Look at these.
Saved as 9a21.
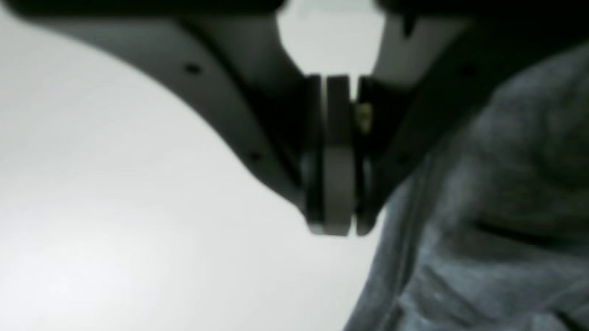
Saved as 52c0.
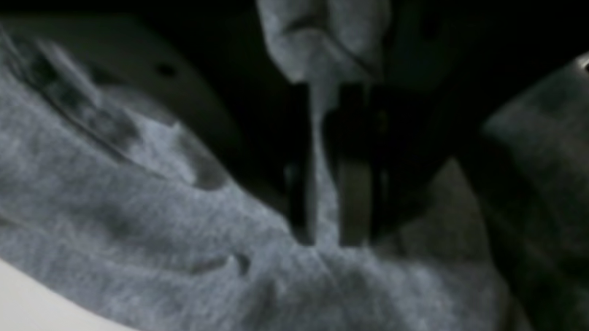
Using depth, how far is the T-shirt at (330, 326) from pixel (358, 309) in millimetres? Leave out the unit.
13
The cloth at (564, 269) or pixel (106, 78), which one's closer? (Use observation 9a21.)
cloth at (564, 269)
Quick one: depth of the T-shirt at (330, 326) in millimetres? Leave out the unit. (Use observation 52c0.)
158
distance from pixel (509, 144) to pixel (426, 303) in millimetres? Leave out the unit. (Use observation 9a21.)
94
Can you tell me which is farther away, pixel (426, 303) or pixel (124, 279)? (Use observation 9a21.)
pixel (124, 279)
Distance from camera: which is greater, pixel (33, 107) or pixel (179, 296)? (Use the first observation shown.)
pixel (33, 107)
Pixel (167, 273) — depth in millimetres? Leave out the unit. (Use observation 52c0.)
172
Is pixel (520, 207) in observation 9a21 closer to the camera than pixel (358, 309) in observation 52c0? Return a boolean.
false
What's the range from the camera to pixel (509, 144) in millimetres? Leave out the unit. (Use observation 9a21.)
195
